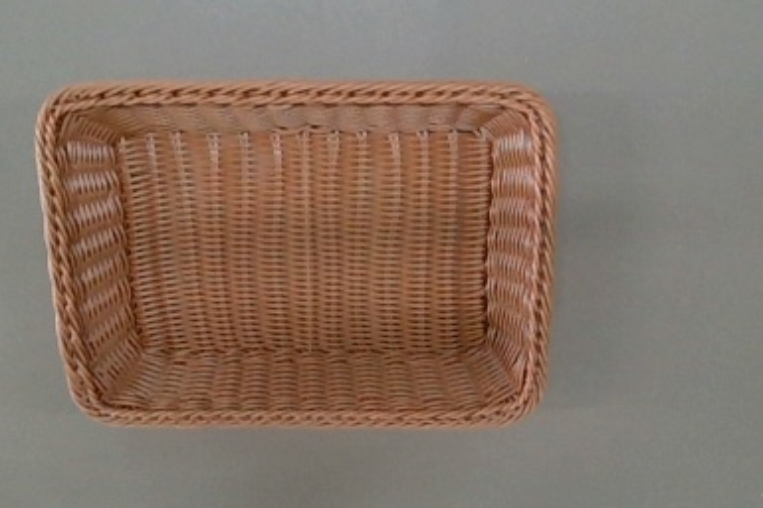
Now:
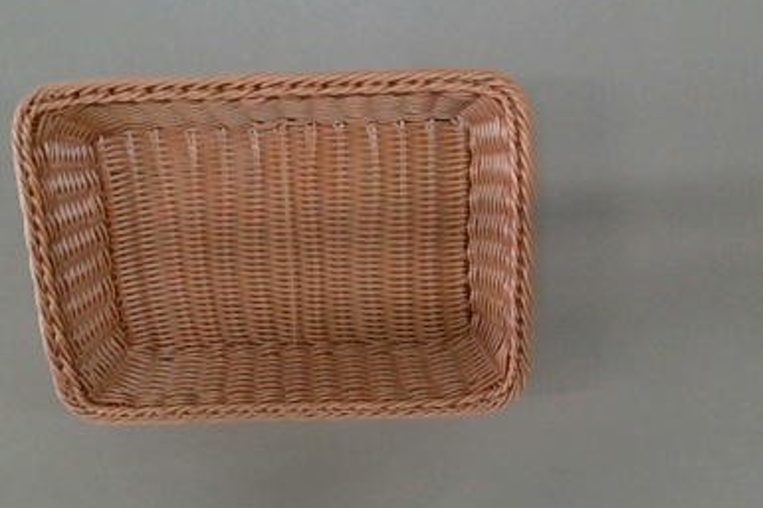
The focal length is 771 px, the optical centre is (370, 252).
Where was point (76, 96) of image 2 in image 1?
[101, 97]
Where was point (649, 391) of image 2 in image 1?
[662, 408]
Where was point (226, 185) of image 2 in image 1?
[247, 190]
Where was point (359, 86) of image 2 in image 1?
[386, 96]
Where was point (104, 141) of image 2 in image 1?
[125, 143]
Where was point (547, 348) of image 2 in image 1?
[563, 361]
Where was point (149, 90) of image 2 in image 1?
[175, 93]
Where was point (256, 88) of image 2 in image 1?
[282, 94]
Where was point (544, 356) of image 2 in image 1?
[558, 369]
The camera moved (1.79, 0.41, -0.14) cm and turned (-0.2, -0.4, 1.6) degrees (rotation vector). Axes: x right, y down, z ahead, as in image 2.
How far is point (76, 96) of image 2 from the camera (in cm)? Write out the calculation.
Match in image 1: (101, 97)
Lens distortion: small
With the camera's turn undone = (101, 97) rotated by (0.2, 0.4, -1.6) degrees = (103, 102)
Disparity in x = 103 − 76 = 27 px
Pixels from centre = 103 − 370 = -267 px
Depth = (focal length × move right − pixels from centre × move ahead) ÷ disparity = (771 × 1.79 − (-267) × (-0.14)) ÷ 27 = (1380.09 − 37.38) ÷ 27 = 1342.71 ÷ 27 = 49.7 cm
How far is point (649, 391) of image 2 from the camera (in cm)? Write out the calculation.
Match in image 1: (662, 408)
Lens distortion: small
With the camera's turn undone = (662, 408) rotated by (0.2, 0.4, -1.6) degrees = (672, 397)
Disparity in x = 672 − 649 = 23 px
Pixels from centre = 672 − 370 = 302 px
Depth = (focal length × move right − pixels from centre × move ahead) ÷ disparity = (771 × 1.79 − 302 × (-0.14)) ÷ 23 = (1380.09 − (-42.28)) ÷ 23 = 1422.37 ÷ 23 = 61.8 cm
